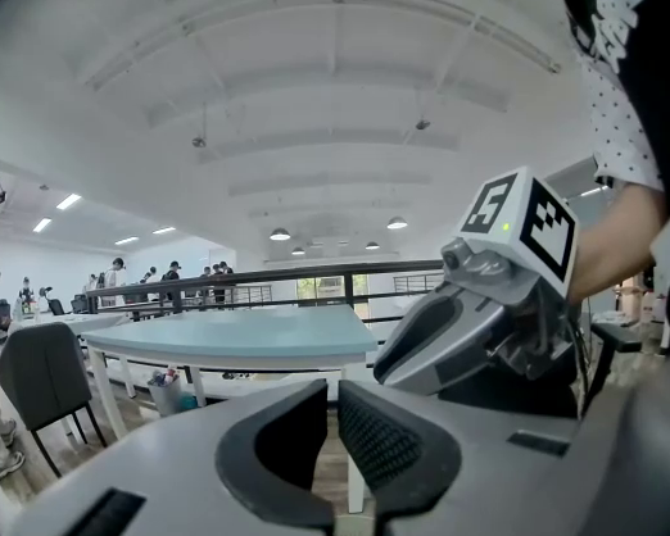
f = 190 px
depth of the spot at pixel <397, 112> (feet)	9.4
the spot at pixel <177, 201> depth estimate (feet)	10.0
the spot at pixel <235, 144> compared to the spot at pixel <309, 191>, nearer	spot at pixel <235, 144>
